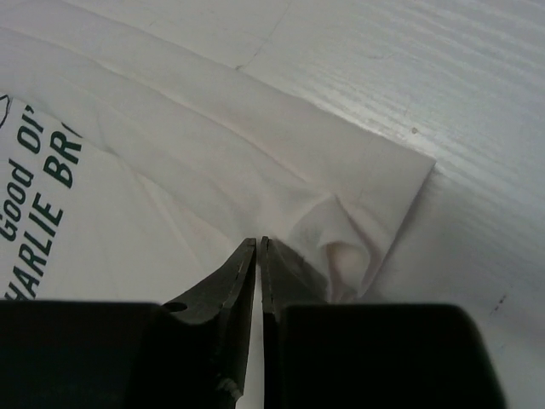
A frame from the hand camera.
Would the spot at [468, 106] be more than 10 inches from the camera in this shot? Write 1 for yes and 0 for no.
0
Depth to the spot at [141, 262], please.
Measured from the camera, the spot at [141, 262] is 7.6 inches away.
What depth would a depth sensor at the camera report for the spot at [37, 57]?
The distance between the lens and the spot at [37, 57] is 8.7 inches.
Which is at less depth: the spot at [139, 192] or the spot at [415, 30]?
Between the spot at [139, 192] and the spot at [415, 30], the one more in the foreground is the spot at [415, 30].
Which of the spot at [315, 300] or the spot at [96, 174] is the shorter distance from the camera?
Between the spot at [315, 300] and the spot at [96, 174], the one more in the foreground is the spot at [315, 300].
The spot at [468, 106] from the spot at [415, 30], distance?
The spot at [468, 106] and the spot at [415, 30] sit about 1.5 inches from each other.
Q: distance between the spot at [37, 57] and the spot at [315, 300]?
distance from the spot at [37, 57] to the spot at [315, 300] is roughly 9.8 inches
